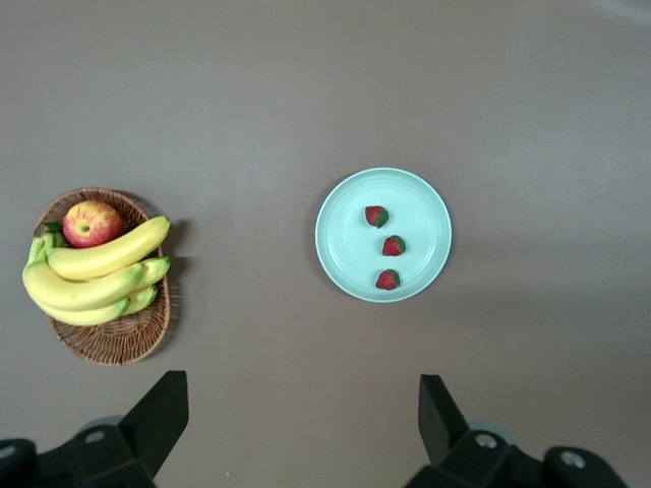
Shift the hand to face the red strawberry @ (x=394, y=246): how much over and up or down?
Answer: right by 4.2 inches, up by 1.1 inches
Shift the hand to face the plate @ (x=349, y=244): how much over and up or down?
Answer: right by 1.6 inches, up by 1.2 inches
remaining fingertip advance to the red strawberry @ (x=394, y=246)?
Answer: 16.8 inches
